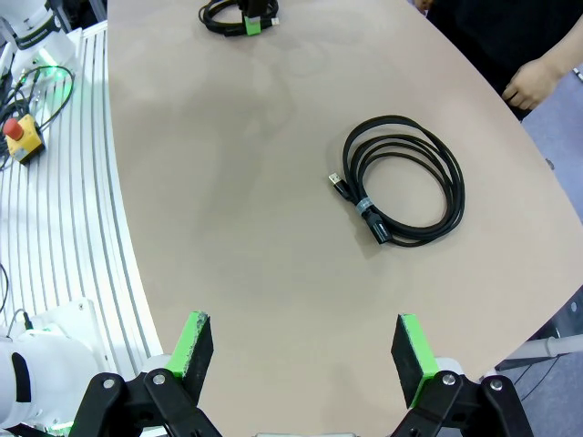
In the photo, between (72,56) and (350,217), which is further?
(72,56)

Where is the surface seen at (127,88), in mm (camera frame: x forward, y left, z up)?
(436, 255, 213)

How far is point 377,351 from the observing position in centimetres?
31.3

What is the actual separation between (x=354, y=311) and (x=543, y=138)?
204.4 cm

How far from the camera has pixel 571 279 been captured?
34.3 centimetres

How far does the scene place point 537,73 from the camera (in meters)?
0.428

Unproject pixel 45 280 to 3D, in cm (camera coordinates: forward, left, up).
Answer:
(46.7, 44.4, -9.9)

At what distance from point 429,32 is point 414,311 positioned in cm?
50.5

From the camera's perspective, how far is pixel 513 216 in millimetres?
373

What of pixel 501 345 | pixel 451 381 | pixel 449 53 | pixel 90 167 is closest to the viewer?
pixel 451 381

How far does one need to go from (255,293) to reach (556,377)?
1.661m

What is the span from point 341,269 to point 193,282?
0.516 ft

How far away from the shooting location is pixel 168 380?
8.6cm

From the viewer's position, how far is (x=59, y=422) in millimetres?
310

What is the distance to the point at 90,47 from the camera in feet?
2.287

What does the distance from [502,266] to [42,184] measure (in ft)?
2.668

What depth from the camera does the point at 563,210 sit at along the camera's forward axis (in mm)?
380

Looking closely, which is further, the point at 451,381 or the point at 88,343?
the point at 88,343

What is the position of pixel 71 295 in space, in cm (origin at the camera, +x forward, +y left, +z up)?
(46.1, 37.5, -11.9)

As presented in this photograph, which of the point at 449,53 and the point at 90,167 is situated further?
the point at 90,167

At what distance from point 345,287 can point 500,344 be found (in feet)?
0.671

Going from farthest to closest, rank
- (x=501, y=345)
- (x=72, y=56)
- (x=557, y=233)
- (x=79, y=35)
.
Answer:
(x=79, y=35), (x=72, y=56), (x=557, y=233), (x=501, y=345)

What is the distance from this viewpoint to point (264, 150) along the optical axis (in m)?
0.395
